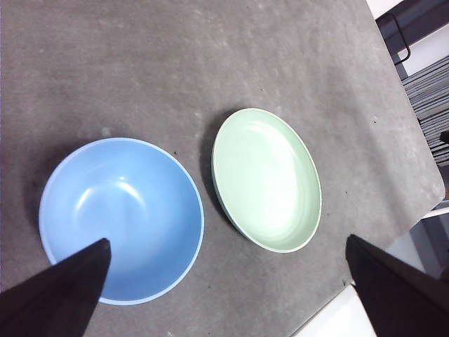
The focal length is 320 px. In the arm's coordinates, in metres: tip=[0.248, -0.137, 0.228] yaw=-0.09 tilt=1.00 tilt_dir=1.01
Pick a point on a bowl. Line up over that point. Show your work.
Bowl: pixel (121, 220)
Going straight down, the gripper lands at: (107, 293)
Gap right in the picture ≈ 0.011 m
Gap up in the picture ≈ 0.069 m
Picture right, in the arm's axes = (cos(yaw), sin(yaw)) = (cos(-0.09), sin(-0.09)) = (0.996, -0.090)
Picture up, in the arm's axes = (-sin(yaw), cos(yaw)) = (0.090, 0.996)
Move = gap right · picture right + gap up · picture up = 0.011 · (0.996, -0.090) + 0.069 · (0.090, 0.996) = (0.017, 0.068) m
Goal = tip + move = (0.248, -0.137) + (0.017, 0.068) = (0.265, -0.069) m
Length of the move = √(0.017² + 0.068²) = 0.070 m
Lined up to begin with (within 0.02 m)? 0.070 ≥ 0.02, so no
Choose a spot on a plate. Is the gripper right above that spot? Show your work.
Plate: pixel (266, 179)
Going straight down, the gripper lands at: (107, 293)
Gap right in the picture ≈ 0.205 m
Gap up in the picture ≈ 0.167 m
Picture right, in the arm's axes = (cos(yaw), sin(yaw)) = (cos(-0.09), sin(-0.09)) = (0.996, -0.090)
Picture up, in the arm's axes = (-sin(yaw), cos(yaw)) = (0.090, 0.996)
Move = gap right · picture right + gap up · picture up = 0.205 · (0.996, -0.090) + 0.167 · (0.090, 0.996) = (0.219, 0.148) m
Goal = tip + move = (0.248, -0.137) + (0.219, 0.148) = (0.467, 0.011) m
Length of the move = √(0.219² + 0.148²) = 0.264 m
Lined up (within 0.02 m)? 0.264 ≥ 0.02, so no
